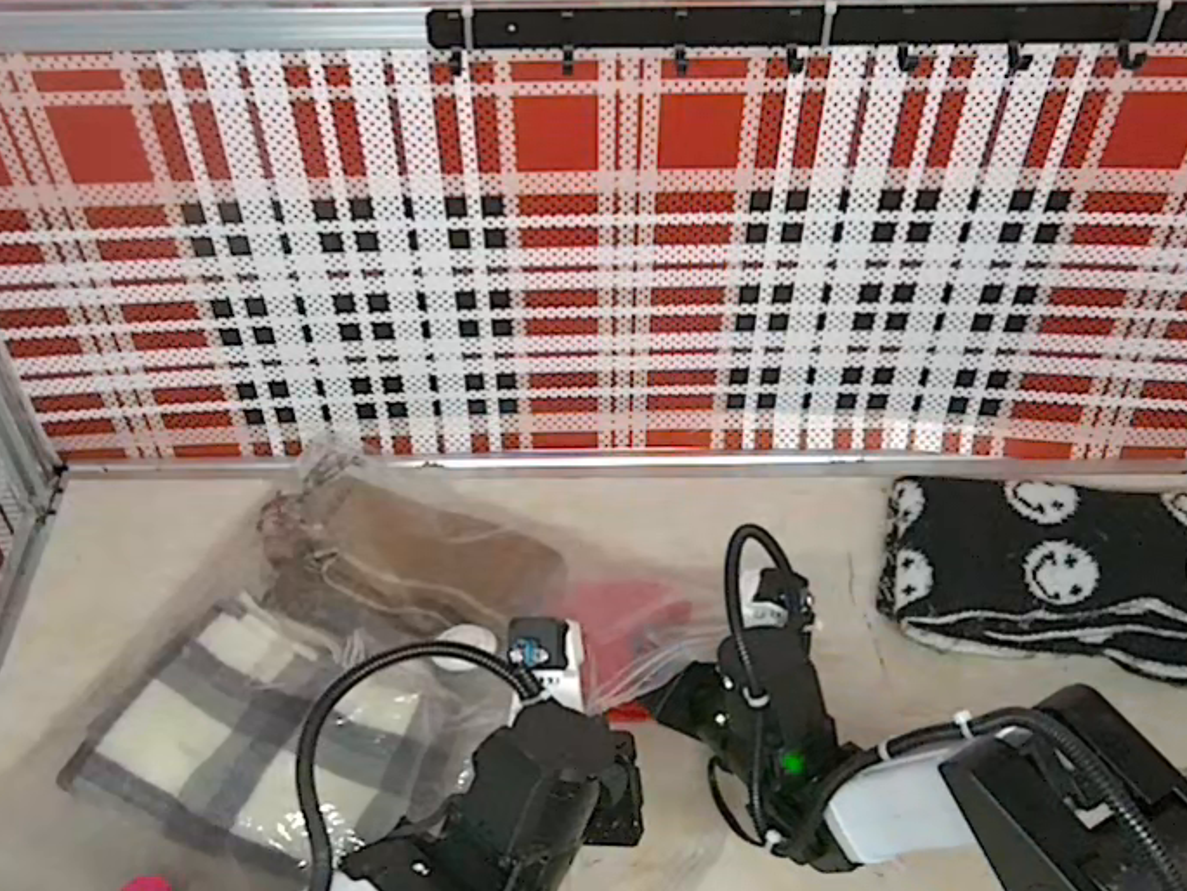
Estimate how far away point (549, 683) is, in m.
0.750
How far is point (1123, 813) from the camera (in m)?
0.620
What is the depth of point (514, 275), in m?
1.121
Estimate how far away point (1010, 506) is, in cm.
111.8
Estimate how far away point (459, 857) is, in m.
0.665
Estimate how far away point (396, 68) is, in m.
0.962
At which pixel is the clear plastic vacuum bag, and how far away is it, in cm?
(379, 631), 105.4 cm
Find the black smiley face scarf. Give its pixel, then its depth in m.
(1167, 579), 1.077 m
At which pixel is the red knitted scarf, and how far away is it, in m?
(608, 619), 0.904 m
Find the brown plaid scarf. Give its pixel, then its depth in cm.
(335, 541), 109.8 cm
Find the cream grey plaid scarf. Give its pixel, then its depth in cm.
(216, 733), 96.9 cm
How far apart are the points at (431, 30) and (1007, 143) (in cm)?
46.7
